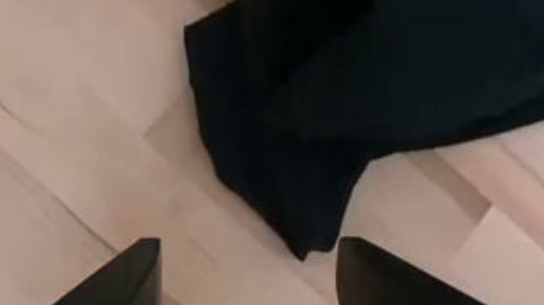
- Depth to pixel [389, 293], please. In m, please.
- about 0.085m
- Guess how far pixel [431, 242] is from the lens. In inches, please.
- about 11.4in
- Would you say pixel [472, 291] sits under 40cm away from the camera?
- yes
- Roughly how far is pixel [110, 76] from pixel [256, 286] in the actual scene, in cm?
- about 11.9cm
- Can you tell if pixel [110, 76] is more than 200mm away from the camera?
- yes
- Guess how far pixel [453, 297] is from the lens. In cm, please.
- about 8.2cm
